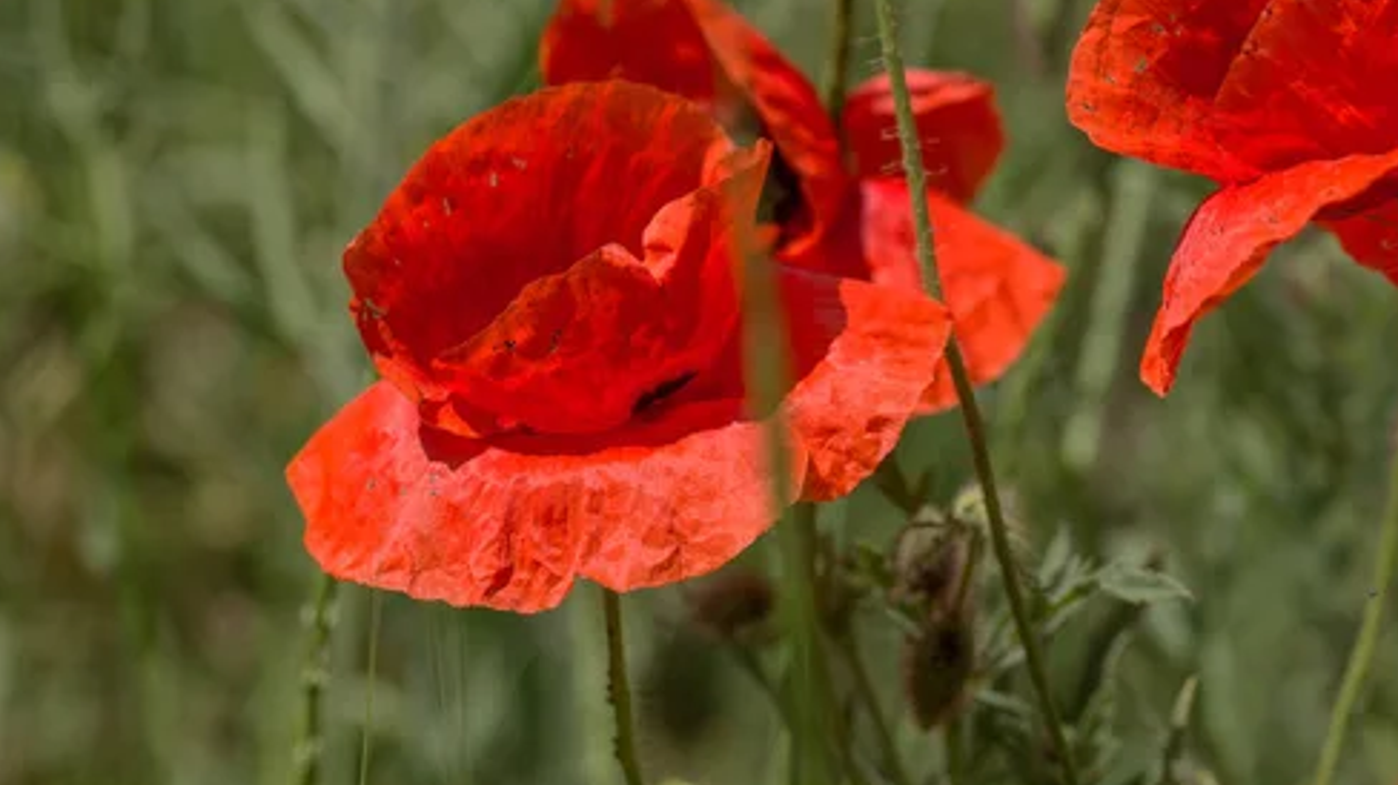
the seed pod @ (941, 671) width ... 0.8 cm
true length of the poppy petal @ (528, 502) ... 5.2 cm
dist the seed pod @ (941, 671) to the red poppy flower @ (585, 365) ... 5.6 cm
the red poppy flower @ (585, 365) width estimate ... 7.1 cm
range to the seed pod @ (941, 671) ... 38.3 cm
